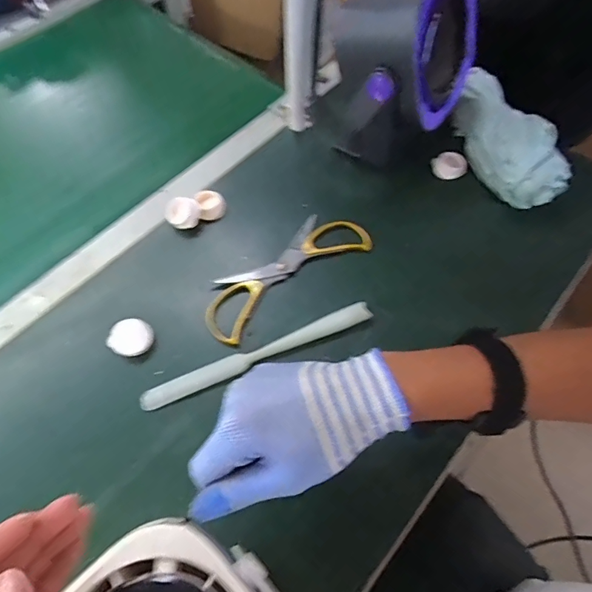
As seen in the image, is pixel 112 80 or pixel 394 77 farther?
pixel 112 80

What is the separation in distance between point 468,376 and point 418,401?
3.9 cm

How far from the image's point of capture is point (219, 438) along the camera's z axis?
0.275 meters

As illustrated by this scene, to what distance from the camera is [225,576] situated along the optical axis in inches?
10.58

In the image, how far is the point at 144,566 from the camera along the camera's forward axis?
273mm

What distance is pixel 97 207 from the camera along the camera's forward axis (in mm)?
679

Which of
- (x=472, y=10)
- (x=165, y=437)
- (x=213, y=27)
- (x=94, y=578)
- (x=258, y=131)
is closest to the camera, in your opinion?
(x=94, y=578)

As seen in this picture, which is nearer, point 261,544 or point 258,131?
point 261,544

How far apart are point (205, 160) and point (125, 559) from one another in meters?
0.455

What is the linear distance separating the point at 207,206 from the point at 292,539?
39.6cm

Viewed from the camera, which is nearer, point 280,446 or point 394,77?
point 280,446

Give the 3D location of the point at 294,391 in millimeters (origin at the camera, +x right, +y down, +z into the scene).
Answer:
(-1, 61, 279)

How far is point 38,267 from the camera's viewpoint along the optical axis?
2.169ft

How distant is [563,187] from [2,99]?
2.558 feet

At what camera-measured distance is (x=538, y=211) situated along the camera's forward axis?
0.518 metres

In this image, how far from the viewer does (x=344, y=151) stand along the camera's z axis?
55.9 cm

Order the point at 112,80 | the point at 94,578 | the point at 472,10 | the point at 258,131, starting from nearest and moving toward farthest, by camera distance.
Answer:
the point at 94,578
the point at 472,10
the point at 258,131
the point at 112,80

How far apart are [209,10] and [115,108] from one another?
0.430 metres

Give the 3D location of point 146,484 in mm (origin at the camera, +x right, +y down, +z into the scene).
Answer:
(-136, 172, 399)

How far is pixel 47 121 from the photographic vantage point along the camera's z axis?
2.195 ft

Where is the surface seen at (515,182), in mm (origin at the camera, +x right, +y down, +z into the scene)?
(248, -129, 496)

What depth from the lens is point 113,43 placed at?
0.719 meters

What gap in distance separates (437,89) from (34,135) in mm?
581
